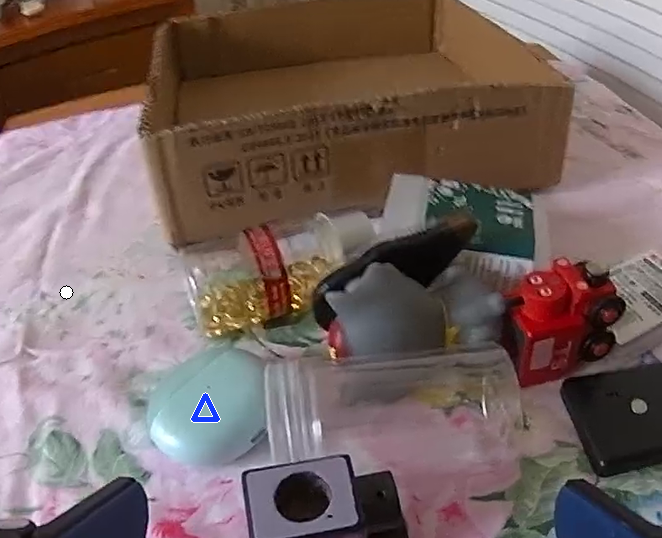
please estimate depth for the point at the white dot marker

The range from the camera to the point at the white dot marker is 13.2 inches.

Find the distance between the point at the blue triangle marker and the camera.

The point at the blue triangle marker sits 9.5 inches from the camera.

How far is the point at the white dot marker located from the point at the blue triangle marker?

The distance of the point at the white dot marker from the point at the blue triangle marker is about 5.7 inches.

